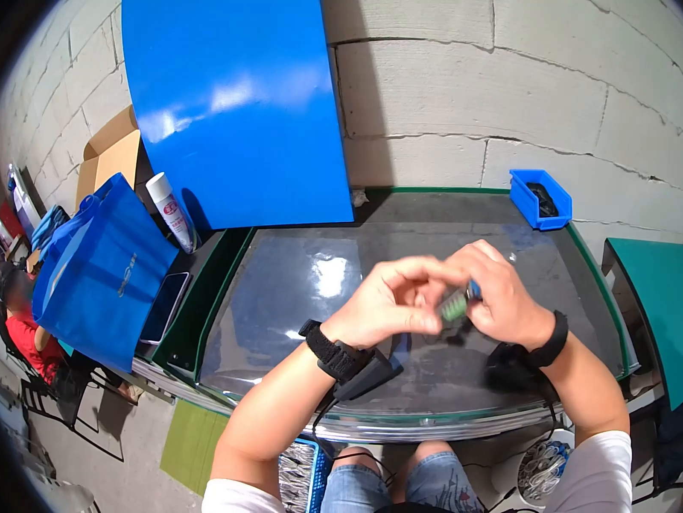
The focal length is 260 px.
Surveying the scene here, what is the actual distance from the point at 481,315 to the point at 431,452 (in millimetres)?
524

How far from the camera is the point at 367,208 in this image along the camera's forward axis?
546 millimetres

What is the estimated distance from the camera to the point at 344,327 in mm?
234

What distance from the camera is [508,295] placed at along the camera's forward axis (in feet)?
0.68

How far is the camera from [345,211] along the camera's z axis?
479mm

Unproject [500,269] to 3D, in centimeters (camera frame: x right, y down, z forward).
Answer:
(15.1, 1.2, 21.8)

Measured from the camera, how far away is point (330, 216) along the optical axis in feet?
1.62

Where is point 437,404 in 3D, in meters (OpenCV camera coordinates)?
(0.108, 0.174, 0.257)

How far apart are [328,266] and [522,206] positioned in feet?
1.37

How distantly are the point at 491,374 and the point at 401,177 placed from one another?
44.5cm

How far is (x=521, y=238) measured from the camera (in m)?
0.42

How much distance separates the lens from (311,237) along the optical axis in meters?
0.51

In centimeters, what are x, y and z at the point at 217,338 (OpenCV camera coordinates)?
(-20.2, 13.0, 37.5)

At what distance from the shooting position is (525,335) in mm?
203

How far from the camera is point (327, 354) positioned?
9.23 inches
